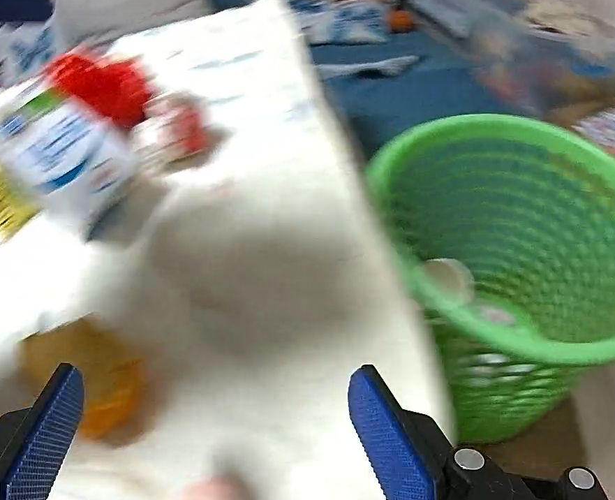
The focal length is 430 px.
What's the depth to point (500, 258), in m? 0.475 metres or so.
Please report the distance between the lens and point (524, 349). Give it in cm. Its depth is about 21.6 centimetres.
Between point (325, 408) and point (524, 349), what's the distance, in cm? Estimated: 12.3 centimetres.
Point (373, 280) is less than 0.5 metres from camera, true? Yes
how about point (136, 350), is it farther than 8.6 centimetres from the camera Yes
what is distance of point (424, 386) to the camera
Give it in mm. The depth is 175 millimetres.
